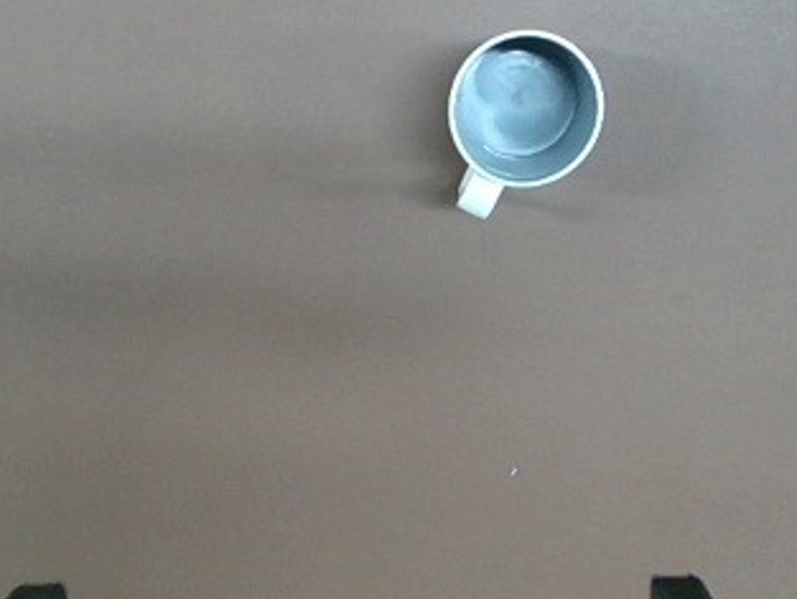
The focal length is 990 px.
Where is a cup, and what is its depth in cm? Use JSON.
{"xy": [528, 93], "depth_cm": 61.1}
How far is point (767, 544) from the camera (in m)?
0.663
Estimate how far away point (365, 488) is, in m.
0.673
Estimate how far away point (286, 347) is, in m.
0.657
